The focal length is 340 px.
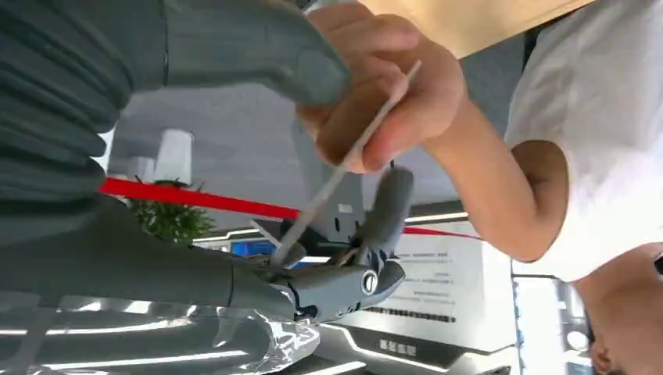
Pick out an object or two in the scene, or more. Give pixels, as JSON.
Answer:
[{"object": "thin white card", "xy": [345, 164]}]

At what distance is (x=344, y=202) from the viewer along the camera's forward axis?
1.251 metres
